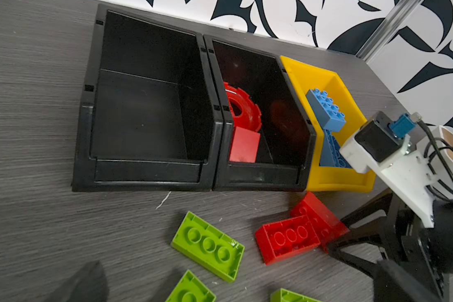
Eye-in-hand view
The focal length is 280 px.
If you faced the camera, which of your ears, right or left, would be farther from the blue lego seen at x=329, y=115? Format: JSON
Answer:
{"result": "right"}
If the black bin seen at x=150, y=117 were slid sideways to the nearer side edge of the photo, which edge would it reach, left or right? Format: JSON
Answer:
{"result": "left"}
